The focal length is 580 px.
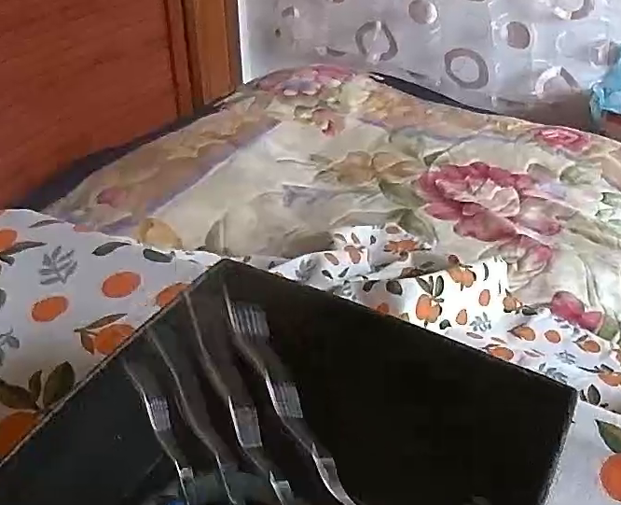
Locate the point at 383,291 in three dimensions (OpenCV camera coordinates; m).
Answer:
(0.075, 0.039, 0.586)

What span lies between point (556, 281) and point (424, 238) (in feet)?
0.648

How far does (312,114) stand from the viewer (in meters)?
1.175

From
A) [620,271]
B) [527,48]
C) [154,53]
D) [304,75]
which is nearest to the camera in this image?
[620,271]

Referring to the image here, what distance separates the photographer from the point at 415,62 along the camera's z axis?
76.26 inches

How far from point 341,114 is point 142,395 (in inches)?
42.59

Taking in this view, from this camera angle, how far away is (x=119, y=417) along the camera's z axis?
16.7cm

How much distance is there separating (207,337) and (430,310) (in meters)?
0.434

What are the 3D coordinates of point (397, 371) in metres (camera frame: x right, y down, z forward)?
(0.027, 0.036, 0.172)

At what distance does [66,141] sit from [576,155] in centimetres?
97.8

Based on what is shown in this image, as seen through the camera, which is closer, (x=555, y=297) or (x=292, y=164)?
(x=555, y=297)

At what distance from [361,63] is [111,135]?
119.4cm

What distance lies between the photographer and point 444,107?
1.240m

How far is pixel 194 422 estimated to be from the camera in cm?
18.1

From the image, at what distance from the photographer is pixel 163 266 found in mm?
298

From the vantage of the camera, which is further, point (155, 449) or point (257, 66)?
point (257, 66)

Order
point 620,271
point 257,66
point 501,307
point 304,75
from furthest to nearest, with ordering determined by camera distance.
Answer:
point 257,66 > point 304,75 > point 620,271 > point 501,307

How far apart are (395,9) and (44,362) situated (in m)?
1.903

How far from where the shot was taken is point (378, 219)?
87.0 centimetres

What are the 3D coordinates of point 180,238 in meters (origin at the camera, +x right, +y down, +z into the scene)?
(-0.182, -0.023, 0.797)

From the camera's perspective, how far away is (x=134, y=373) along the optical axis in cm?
17.2

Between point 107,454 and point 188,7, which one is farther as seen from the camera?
point 188,7

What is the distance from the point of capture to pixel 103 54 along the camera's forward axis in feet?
3.326
